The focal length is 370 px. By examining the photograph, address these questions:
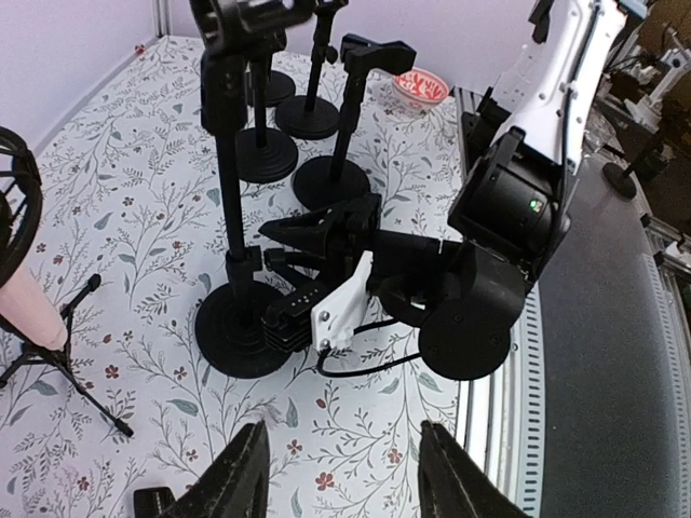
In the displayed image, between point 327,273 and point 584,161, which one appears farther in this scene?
point 584,161

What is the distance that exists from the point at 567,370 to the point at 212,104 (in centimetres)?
51.8

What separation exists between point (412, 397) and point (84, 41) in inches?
32.13

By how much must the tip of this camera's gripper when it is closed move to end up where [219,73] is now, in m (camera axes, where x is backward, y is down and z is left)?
(-0.053, -0.133, 0.055)

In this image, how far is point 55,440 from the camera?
0.272 metres

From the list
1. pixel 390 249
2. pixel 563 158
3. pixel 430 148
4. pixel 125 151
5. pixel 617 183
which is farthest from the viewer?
pixel 617 183

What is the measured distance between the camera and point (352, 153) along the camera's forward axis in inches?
22.50

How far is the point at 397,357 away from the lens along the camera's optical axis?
40.3cm

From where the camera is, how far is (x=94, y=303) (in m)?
0.364

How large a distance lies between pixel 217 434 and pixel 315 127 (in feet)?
1.522

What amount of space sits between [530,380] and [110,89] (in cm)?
86.3

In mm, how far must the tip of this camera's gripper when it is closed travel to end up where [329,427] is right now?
284

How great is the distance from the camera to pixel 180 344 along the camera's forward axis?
0.364m

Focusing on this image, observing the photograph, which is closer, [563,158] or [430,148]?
[563,158]

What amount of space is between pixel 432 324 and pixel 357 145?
43.8 centimetres

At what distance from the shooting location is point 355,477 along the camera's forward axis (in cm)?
32.4

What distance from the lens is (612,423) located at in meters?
0.393

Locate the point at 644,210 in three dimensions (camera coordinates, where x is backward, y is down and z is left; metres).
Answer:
(-0.701, -0.108, -0.752)

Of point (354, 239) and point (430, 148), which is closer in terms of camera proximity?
point (354, 239)

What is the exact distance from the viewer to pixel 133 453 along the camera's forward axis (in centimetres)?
29.1

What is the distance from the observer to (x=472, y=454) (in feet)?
1.157

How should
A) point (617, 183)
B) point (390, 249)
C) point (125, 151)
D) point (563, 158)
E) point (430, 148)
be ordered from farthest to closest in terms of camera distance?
point (617, 183)
point (430, 148)
point (125, 151)
point (390, 249)
point (563, 158)

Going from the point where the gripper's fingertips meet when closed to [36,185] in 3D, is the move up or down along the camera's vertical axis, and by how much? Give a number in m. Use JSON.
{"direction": "up", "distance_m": 0.083}

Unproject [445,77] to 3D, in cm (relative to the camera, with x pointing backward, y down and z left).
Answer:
(-76.7, -41.2, -24.0)

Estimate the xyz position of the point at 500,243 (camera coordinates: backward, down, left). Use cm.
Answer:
(-24.0, -0.8, -11.0)

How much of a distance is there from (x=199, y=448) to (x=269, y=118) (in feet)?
1.660

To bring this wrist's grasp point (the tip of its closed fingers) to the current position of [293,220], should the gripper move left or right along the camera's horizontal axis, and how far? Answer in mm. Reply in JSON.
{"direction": "left", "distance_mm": 44}
